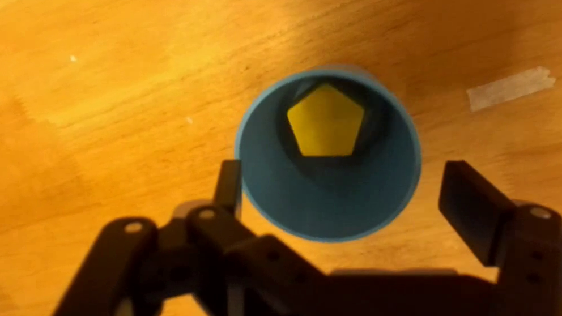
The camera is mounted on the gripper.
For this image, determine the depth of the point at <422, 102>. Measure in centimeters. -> 23.7 centimeters
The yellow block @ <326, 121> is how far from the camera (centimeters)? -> 22.7 centimeters
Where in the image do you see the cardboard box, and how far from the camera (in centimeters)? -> Cardboard box not found
